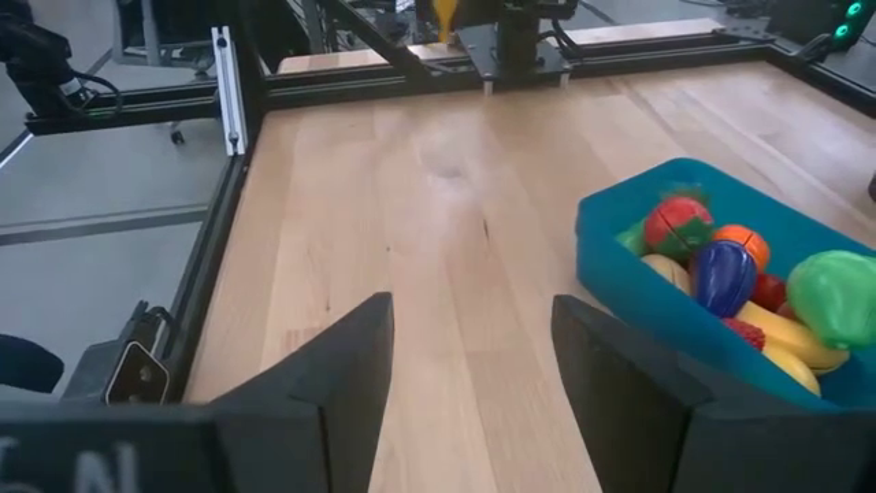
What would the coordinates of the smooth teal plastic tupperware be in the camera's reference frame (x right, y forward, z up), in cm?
(13.9, 29.4, -3.8)

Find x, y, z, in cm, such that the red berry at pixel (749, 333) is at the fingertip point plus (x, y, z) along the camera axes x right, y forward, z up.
(17.0, 14.6, -3.3)

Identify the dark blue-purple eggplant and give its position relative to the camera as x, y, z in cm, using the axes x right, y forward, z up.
(18.3, 28.0, -1.4)

